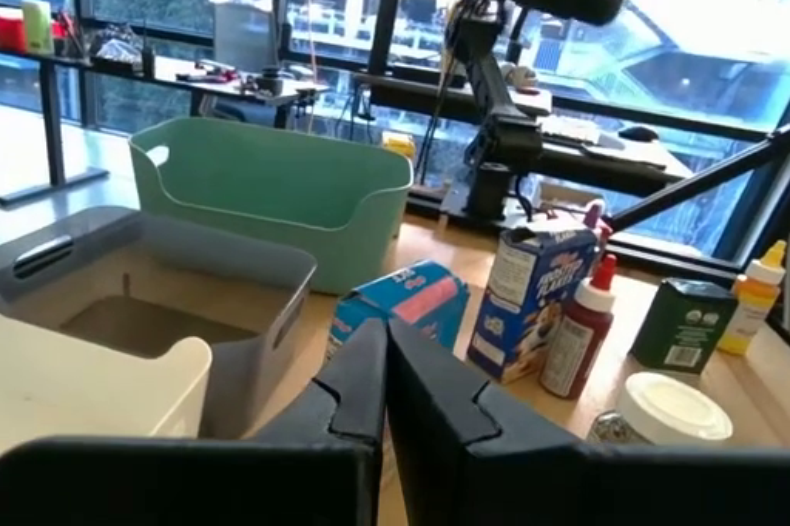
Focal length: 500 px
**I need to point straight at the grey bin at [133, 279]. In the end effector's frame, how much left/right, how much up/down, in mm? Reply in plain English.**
To line the gripper up with the grey bin at [133, 279] in its own frame, it should move 189 mm left and 117 mm down.

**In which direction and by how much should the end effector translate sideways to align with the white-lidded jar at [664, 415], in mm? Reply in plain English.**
The off-center distance of the white-lidded jar at [664, 415] from the gripper centerline is 138 mm right.

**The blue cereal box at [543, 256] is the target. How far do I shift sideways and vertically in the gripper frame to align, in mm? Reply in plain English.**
The sideways and vertical offset from the gripper's axis to the blue cereal box at [543, 256] is 140 mm right and 70 mm down.

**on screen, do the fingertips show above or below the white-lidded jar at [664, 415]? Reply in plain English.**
In the image, the fingertips are above the white-lidded jar at [664, 415].

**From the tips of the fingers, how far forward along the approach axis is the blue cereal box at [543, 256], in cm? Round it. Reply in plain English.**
Along the gripper's pointing direction, the blue cereal box at [543, 256] lies ahead of the fingertips by 24 cm.

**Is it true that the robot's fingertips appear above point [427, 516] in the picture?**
Yes.

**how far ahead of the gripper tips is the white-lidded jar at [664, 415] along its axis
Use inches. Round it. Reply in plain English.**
To be level with the white-lidded jar at [664, 415], the gripper must still advance 3 in.

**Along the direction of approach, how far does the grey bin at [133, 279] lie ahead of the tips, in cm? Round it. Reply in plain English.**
Depth-wise, along the approach, the grey bin at [133, 279] lies in front of the fingers by 31 cm.

